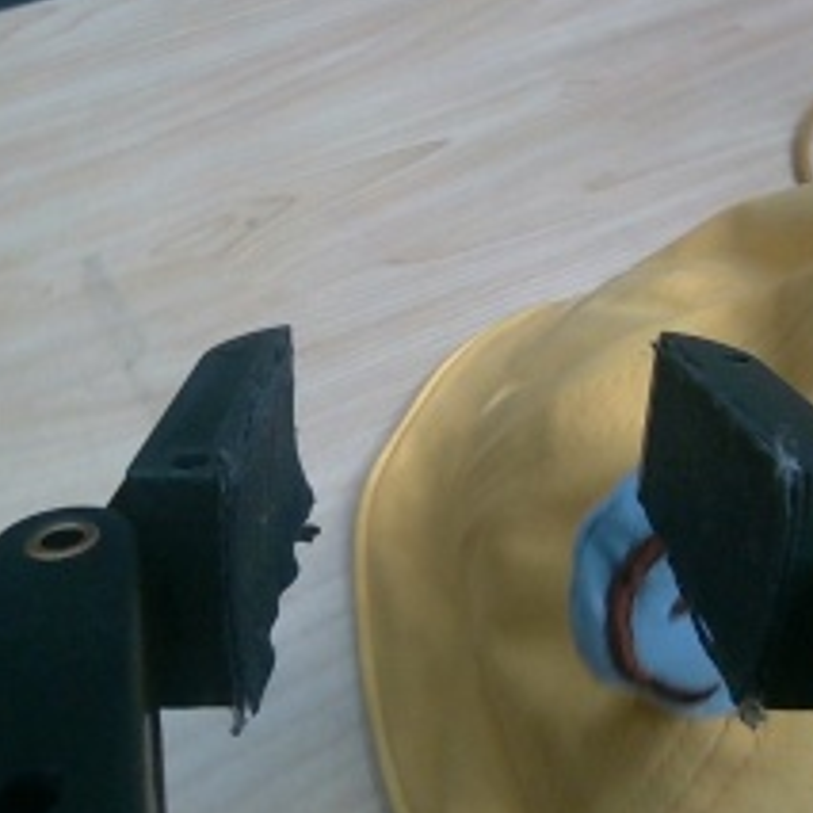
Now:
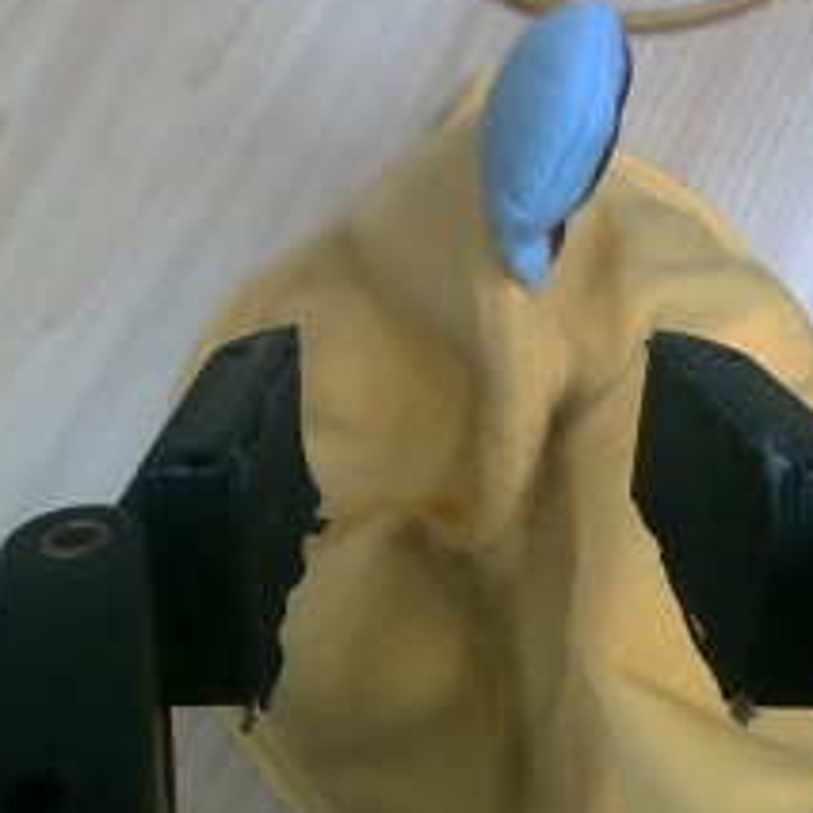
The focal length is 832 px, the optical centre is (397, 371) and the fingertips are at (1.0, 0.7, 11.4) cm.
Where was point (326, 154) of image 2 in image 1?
[658, 261]
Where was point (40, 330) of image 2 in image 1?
[386, 261]
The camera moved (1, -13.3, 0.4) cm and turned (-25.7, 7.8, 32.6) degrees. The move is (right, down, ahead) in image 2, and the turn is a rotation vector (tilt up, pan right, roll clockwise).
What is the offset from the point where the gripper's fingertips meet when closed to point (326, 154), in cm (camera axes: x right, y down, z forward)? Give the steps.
In image 1: (658, 261)
Lens distortion: small
Without the rotation = (658, 261) rotated by (25.7, -7.8, -32.6) degrees = (349, -268)
Shift in y = -268 - 154 = -422 px
Pixels from centre = -268 - 371 = -639 px
Depth = (focal length × move down - pixels from centre × move ahead) / shift = (832 × (-13.3) - (-639) × 0.4) / (-422) = (-11065.6 - (-255.6)) / (-422) = -10810 / (-422) = 25.6 cm
Right of the camera = (x - centre x) × depth / focal length = (326 - 397) × 25.6 / 832 = -2.2 cm
Down from the camera = (y - centre y) × depth / focal length = (154 - 371) × 25.6 / 832 = -6.7 cm
Offset = (right, down, depth) - fingertips = (-2.2, -6.7, 25.6) - (1.0, 0.7, 11.4) = (-3.2, -7.4, 14.2) cm
If I closed now, would that point be between the fingertips? no
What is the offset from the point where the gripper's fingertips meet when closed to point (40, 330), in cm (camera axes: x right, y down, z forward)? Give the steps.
In image 1: (386, 261)
Lens distortion: small
Without the rotation = (386, 261) rotated by (25.7, -7.8, -32.6) degrees = (77, -91)
Shift in y = -91 - 330 = -421 px
Pixels from centre = -91 - 371 = -462 px
Depth = (focal length × move down - pixels from centre × move ahead) / shift = (832 × (-13.3) - (-462) × 0.4) / (-421) = (-11065.6 - (-184.8)) / (-421) = -10880.8 / (-421) = 25.8 cm
Right of the camera = (x - centre x) × depth / focal length = (40 - 397) × 25.8 / 832 = -11.1 cm
Down from the camera = (y - centre y) × depth / focal length = (330 - 371) × 25.8 / 832 = -1.3 cm
Offset = (right, down, depth) - fingertips = (-11.1, -1.3, 25.8) - (1.0, 0.7, 11.4) = (-12.1, -2.0, 14.4) cm
If I closed now, would that point be between the fingertips? no
